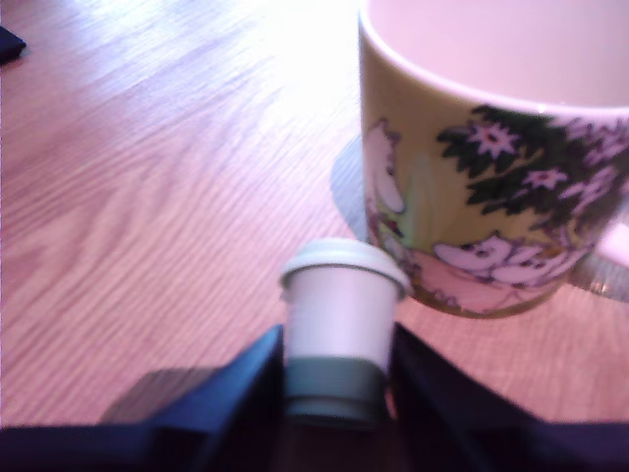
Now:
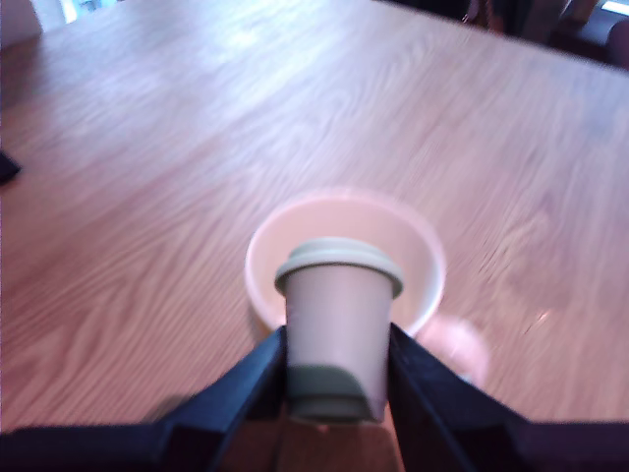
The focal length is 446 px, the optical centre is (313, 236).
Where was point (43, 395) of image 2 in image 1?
[52, 290]
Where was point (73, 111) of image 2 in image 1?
out of view
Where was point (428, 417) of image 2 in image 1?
on the gripper
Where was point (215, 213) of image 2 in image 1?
[269, 84]
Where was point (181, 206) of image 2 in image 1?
[225, 79]
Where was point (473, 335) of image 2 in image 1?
out of view
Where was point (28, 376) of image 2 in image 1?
[32, 267]
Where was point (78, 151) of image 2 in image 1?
[95, 29]
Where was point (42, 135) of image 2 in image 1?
[54, 16]
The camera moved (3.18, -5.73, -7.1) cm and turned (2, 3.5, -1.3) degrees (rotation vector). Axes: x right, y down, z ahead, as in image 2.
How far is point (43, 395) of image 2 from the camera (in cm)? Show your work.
Same point in image 1: (52, 290)
Lens distortion: small
With the camera's turn undone = (52, 290) rotated by (-2, -3.5, 1.3) degrees = (11, 302)
Shift in y = 302 - 395 = -93 px
Pixels from centre = 302 - 236 = 66 px
Depth = (focal length * move down - pixels from centre * move ahead) / shift = (446 * (-5.73) - 66 * (-7.1)) / (-93) = (-2555.58 - (-468.6)) / (-93) = -2086.98 / (-93) = 22.4 cm
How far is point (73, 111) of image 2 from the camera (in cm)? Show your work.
Same point in image 1: out of view, so can't triangulate
Depth by eye ≈ 37.9 cm
